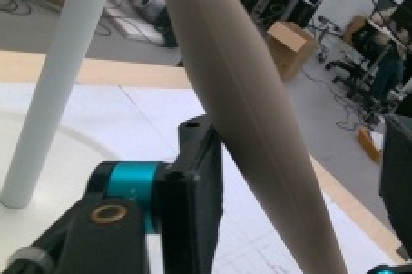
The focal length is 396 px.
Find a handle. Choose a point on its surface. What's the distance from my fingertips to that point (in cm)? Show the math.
Where the fingertips would meet: at (298, 154), depth: about 11.4 cm
Handle: at (244, 102), depth: about 8.4 cm
Forward = object depth - fingertip depth = 8.4 - 11.4 = -3.0 cm
Right of the fingertips: about -1.4 cm
Down from the fingertips: about -1.3 cm
Straight-line distance = sqrt(forward^2 + right^2 + down^2) = sqrt((-3.0)^2 + (-1.4)^2 + (-1.3)^2) = 3.6 cm
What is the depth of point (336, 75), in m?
4.131
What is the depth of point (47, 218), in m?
0.275
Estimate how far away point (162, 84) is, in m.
0.559
